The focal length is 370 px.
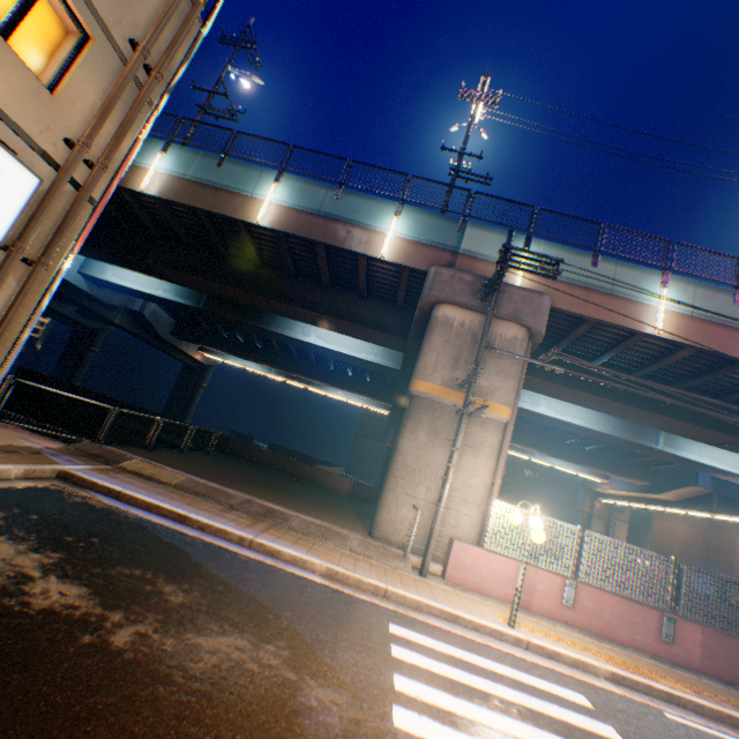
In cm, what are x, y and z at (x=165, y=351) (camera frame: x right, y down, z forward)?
(-2074, -182, 3759)

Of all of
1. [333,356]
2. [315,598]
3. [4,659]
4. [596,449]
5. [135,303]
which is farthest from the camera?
[596,449]

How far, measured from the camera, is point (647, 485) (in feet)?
100

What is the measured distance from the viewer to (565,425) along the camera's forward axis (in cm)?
2188

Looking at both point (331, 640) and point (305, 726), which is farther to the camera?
point (331, 640)

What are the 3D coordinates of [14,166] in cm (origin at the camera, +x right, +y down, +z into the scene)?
(-640, -365, 666)

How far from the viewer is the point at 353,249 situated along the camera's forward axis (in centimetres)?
1395

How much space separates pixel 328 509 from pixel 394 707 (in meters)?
9.46

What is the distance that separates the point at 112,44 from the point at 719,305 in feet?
63.1

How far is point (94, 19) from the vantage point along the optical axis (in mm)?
7422

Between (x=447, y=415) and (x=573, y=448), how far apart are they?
83.1ft

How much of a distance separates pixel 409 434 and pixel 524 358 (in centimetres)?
405

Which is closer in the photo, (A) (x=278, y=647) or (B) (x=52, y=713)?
(B) (x=52, y=713)

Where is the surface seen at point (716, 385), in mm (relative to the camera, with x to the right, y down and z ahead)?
(14196, 638, 15117)

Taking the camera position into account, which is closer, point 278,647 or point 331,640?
point 278,647

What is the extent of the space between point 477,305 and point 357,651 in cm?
1028

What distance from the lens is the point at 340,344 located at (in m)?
22.3

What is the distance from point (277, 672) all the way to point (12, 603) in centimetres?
266

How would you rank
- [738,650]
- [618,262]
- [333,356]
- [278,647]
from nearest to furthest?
[278,647] < [738,650] < [618,262] < [333,356]

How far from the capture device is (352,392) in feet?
111

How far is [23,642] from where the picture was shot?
123 inches

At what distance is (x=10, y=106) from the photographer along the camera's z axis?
6551 mm

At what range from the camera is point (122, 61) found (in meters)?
8.24
